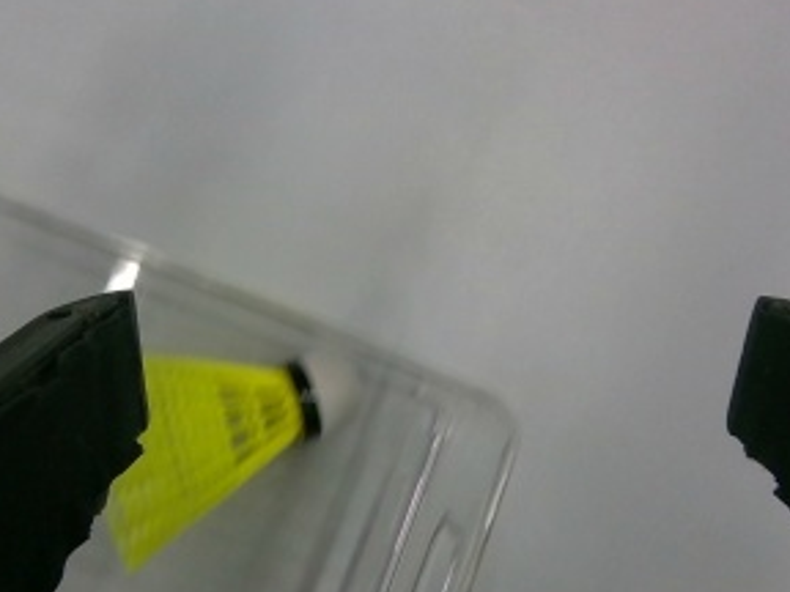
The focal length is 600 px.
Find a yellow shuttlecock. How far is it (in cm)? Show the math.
Location: (234, 412)
Opposite edges: (157, 356), (246, 478)
Size in pixels = sqrt((246 - 157)^2 + (478 - 356)^2) = 151 px
Physical size: about 5.3 cm
Distance from the camera = focal length * physical size / size in pixels = 600 * 5.3 / 151 = 21.1 cm
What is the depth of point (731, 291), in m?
0.232
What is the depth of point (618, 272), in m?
0.229
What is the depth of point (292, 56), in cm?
22.5
